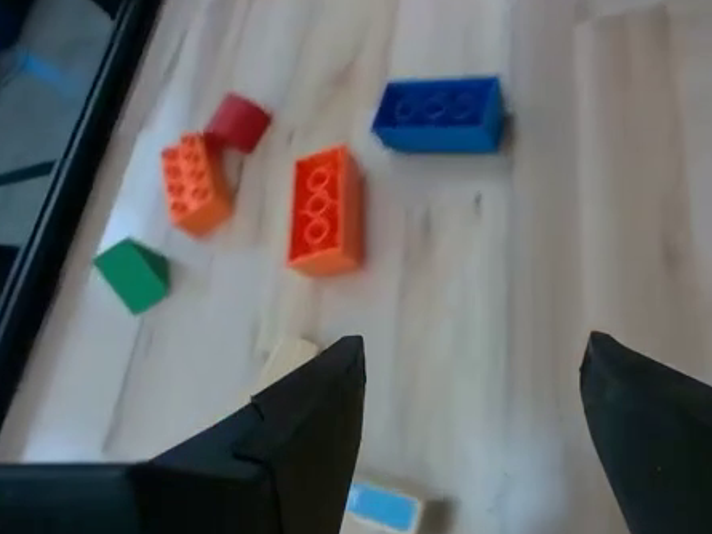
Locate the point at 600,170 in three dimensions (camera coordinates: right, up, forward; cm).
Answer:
(11.2, 4.5, 22.5)

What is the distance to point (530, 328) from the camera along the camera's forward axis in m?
0.214

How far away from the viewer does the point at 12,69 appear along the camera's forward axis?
10.097 ft

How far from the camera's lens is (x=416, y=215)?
0.266 metres

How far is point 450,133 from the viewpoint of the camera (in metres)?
0.252

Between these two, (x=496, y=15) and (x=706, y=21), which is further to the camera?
(x=496, y=15)

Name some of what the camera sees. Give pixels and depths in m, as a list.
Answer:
- orange-red bar (325,211): 0.268 m
- orange block (196,184): 0.332 m
- blue block (437,114): 0.257 m

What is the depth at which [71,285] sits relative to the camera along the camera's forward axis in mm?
385

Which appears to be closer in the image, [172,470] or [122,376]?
[172,470]

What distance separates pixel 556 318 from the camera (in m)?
0.210

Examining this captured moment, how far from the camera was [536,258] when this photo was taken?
22.5 centimetres

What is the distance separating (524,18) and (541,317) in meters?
0.178

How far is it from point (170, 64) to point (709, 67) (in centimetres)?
39.1

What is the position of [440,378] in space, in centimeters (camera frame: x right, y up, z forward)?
(3.8, -4.9, 22.5)

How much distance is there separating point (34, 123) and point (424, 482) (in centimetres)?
299.9

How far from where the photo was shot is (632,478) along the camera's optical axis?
3.10 inches

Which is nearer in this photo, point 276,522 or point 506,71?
point 276,522

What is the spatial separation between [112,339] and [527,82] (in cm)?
29.0
